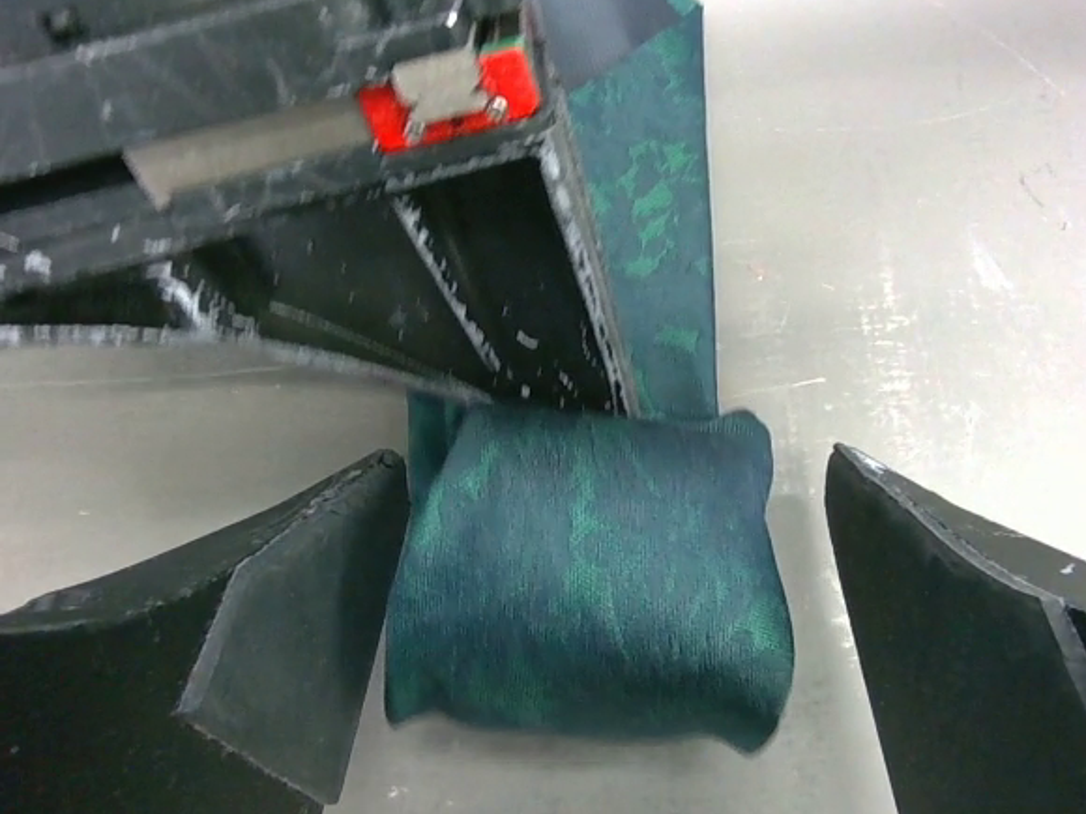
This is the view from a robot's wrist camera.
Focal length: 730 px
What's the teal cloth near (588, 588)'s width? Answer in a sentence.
The physical width of the teal cloth near (588, 588) comes out to 64 mm.
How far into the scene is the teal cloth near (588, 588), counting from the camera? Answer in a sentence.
Looking through the camera, the teal cloth near (588, 588) is about 119 mm away.
